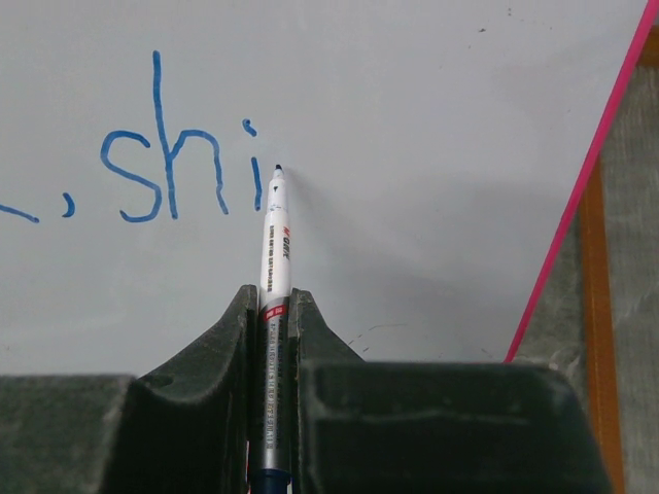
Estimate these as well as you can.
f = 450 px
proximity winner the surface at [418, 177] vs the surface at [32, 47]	The surface at [32, 47]
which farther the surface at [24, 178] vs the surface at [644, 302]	The surface at [644, 302]
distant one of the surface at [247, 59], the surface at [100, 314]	The surface at [100, 314]
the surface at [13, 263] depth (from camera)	20.3 cm
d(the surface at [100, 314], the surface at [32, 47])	13.4 cm
